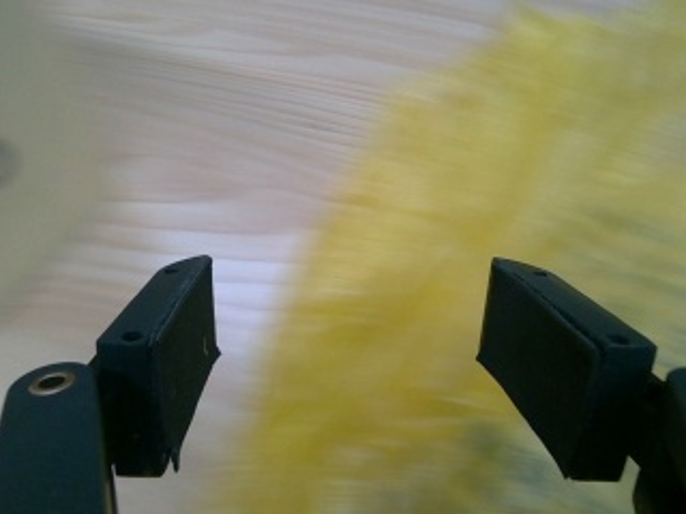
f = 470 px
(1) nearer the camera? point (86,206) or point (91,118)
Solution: point (86,206)
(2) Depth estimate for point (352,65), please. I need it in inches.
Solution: 9 inches
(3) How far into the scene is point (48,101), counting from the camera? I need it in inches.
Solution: 8 inches
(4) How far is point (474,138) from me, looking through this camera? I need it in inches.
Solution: 8 inches
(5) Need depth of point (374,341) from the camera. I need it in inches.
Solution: 6 inches
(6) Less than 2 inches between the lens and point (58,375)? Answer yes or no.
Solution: no
